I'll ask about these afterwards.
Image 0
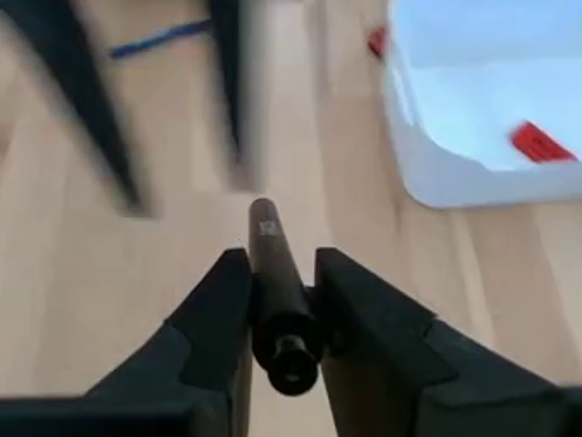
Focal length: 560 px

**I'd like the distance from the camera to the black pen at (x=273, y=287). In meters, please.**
0.095 m

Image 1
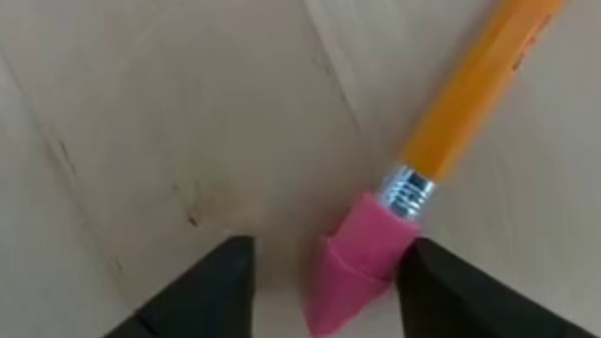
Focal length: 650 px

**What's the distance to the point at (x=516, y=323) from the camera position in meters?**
0.075 m

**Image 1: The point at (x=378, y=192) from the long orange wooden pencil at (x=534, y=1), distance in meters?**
0.035 m

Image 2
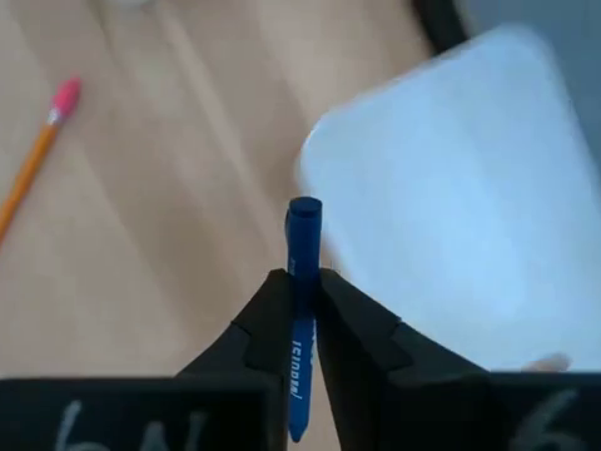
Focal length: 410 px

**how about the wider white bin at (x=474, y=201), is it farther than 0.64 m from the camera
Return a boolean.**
False

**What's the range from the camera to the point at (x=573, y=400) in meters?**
0.037 m

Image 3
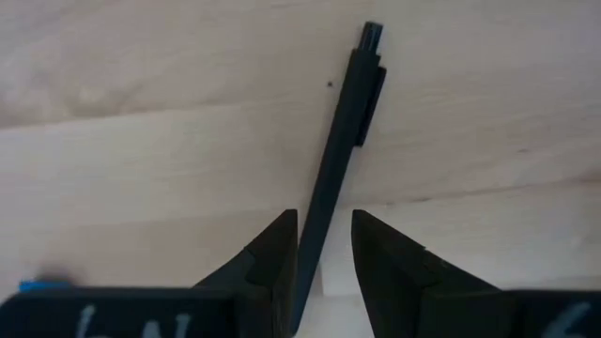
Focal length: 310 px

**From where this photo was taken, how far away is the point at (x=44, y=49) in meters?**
0.109 m

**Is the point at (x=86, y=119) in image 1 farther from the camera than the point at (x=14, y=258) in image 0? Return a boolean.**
False

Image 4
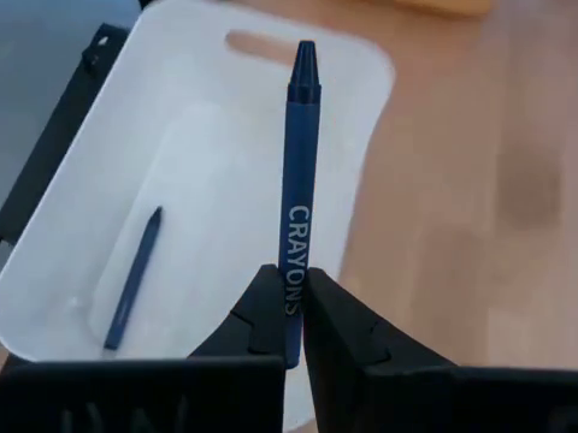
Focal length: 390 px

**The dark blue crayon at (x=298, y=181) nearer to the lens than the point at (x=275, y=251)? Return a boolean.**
True

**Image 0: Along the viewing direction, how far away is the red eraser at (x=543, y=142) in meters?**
0.415 m

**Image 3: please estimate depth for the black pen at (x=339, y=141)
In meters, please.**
0.112 m

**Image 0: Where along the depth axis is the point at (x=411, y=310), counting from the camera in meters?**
0.083 m

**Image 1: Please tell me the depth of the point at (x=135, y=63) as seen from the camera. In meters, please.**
0.093 m

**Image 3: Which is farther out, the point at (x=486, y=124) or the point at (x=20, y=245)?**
The point at (x=20, y=245)

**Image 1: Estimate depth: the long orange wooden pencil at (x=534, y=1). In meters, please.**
0.091 m

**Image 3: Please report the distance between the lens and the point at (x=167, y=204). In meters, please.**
0.128 m

